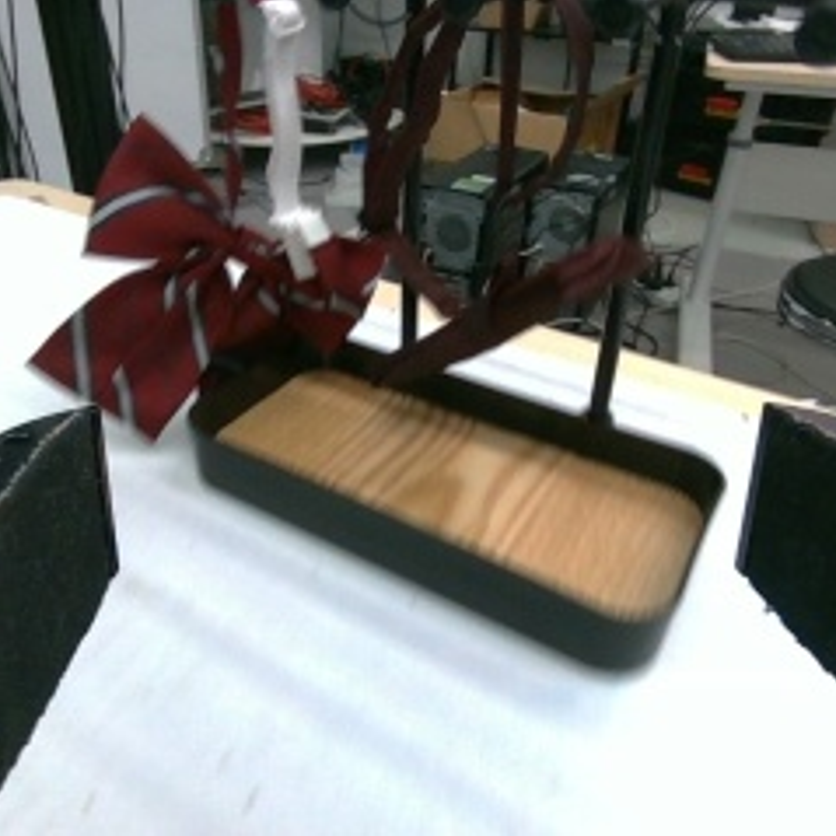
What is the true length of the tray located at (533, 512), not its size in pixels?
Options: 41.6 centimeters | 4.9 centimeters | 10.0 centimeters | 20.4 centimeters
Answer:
20.4 centimeters
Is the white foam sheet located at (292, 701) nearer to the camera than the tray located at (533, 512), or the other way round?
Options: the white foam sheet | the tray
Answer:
the white foam sheet
